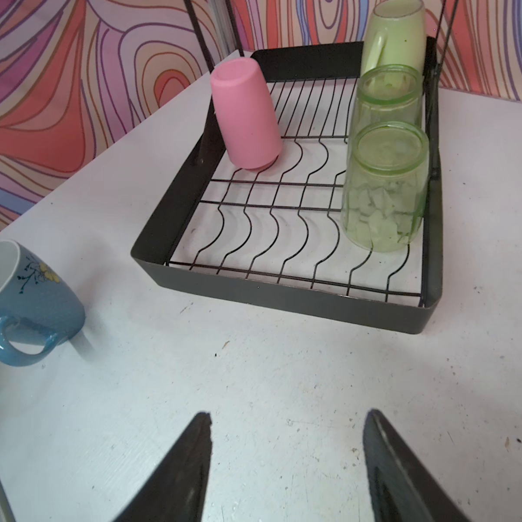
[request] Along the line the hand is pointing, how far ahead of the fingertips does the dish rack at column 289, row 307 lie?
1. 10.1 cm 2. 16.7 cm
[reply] 2.
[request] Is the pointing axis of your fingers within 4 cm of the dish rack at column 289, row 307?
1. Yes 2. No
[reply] 2.
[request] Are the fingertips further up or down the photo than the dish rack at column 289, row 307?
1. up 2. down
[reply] 2.
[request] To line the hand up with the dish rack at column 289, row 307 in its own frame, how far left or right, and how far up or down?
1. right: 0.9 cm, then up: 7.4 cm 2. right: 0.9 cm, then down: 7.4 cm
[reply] 2.
